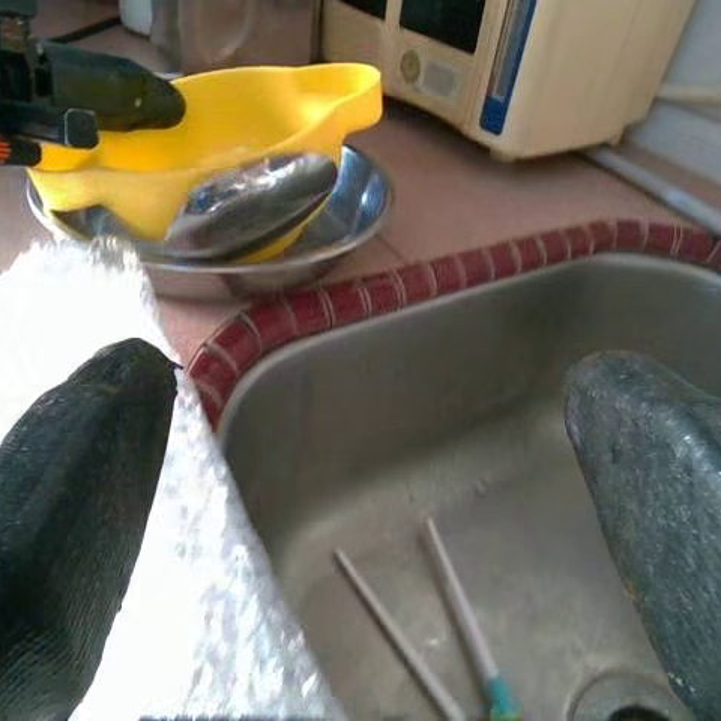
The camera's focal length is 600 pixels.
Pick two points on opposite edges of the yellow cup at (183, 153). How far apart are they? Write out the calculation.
Real span ≈ 15.3 cm
Opposite edges: (54, 210), (376, 69)
Span in the image = √((376 - 54)² + (210 - 69)²) = 352 px
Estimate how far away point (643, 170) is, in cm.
38.6
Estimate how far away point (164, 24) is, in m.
0.458
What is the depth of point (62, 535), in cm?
6.0
